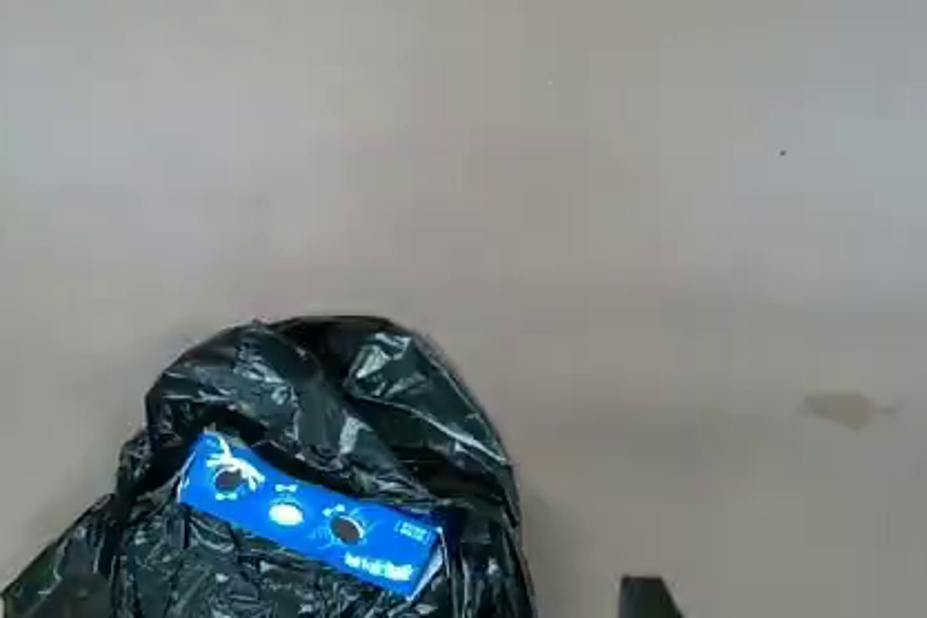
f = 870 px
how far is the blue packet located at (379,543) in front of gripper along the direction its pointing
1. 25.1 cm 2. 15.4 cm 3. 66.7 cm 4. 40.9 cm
4. 40.9 cm
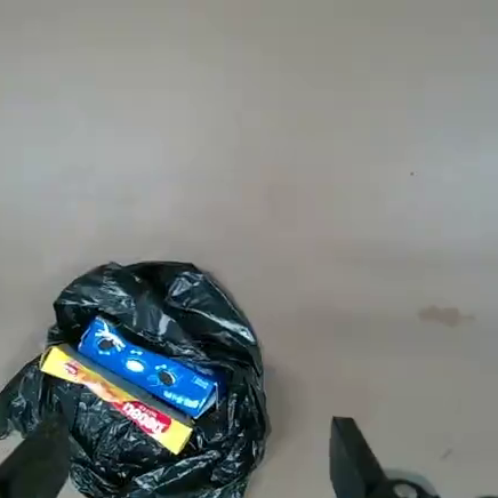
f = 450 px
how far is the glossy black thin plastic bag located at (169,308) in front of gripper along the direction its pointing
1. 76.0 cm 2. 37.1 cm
2. 37.1 cm
